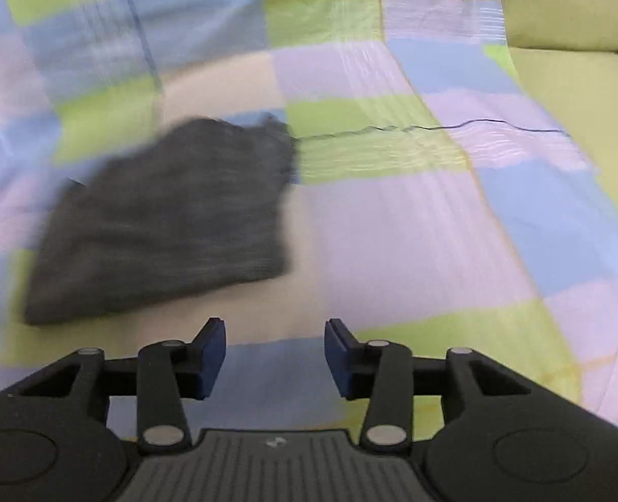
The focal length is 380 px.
Prompt: Say whether the sheet at (412, 213) is located less than 8.5 inches from the camera that shot this.
Response: Nope.

Prompt: Say whether the light green sofa at (590, 111) is located less than 40 inches from the camera that shot this.
Response: Yep.

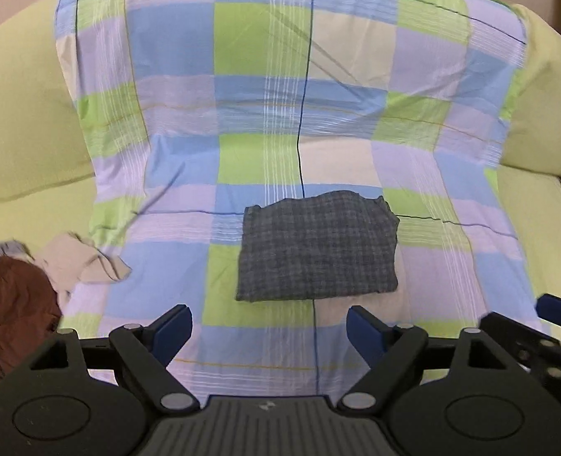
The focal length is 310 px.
Prompt: Say whether the folded grey checked garment at (317, 248) is located less than 9.2 inches from the camera that shot this.
Response: Nope.

Prompt: Say whether the plaid sheet at (187, 167) is located less than 40 inches from the camera that shot this.
Response: Yep.

